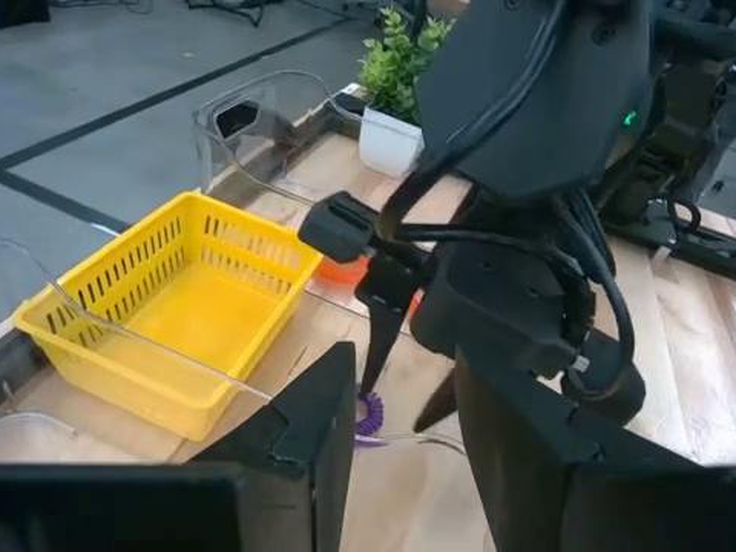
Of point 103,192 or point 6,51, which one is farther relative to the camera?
point 6,51

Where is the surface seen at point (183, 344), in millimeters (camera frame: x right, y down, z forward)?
(-123, 45, 328)

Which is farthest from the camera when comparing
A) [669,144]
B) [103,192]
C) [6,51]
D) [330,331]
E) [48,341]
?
[6,51]

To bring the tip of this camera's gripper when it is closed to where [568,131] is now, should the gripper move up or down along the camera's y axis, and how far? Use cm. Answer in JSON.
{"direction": "up", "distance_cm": 6.5}

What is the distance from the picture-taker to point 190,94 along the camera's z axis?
110.47 inches

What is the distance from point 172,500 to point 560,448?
0.05 m

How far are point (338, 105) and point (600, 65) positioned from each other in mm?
514

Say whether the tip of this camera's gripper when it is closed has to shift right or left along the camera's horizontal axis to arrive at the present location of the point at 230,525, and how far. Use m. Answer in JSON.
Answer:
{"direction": "left", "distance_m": 0.019}

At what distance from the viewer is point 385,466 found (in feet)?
0.97

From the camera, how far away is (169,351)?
31.7cm

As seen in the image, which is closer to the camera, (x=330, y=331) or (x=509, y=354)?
(x=509, y=354)

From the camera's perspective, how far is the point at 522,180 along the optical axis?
0.519 feet

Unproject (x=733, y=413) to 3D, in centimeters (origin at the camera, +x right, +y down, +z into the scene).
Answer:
(29.7, 11.1, 40.0)

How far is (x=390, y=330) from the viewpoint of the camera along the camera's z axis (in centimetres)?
25.5

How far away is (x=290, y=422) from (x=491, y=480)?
0.04 m

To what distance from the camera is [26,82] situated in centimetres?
248.6

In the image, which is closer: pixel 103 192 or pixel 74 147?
pixel 103 192

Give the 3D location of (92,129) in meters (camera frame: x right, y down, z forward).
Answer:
(-1.274, -0.677, 2.275)

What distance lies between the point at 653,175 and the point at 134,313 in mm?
539

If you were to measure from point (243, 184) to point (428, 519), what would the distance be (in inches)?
13.47

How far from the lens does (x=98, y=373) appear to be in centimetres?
25.3

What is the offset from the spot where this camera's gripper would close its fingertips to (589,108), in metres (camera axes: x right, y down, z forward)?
(0.058, -0.071, 0.041)

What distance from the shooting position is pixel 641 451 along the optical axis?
0.06 meters

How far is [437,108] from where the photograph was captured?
0.505 feet

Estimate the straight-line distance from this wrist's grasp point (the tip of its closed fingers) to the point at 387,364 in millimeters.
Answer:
254

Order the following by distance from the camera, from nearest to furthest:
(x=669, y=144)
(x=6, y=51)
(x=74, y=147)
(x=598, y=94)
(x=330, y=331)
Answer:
(x=598, y=94) → (x=330, y=331) → (x=669, y=144) → (x=74, y=147) → (x=6, y=51)

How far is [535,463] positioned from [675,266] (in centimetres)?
60.5
